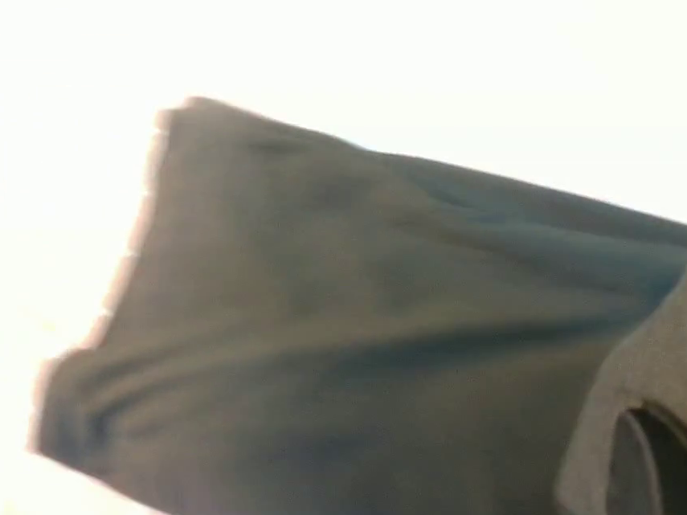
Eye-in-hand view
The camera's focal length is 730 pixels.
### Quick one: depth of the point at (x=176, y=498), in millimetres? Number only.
412

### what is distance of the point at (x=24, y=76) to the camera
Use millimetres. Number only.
527

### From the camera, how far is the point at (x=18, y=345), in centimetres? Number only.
47.6

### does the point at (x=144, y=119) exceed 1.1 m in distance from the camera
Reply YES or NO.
NO

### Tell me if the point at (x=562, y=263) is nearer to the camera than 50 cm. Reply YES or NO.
YES

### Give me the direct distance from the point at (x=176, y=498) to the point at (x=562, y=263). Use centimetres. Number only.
24.6

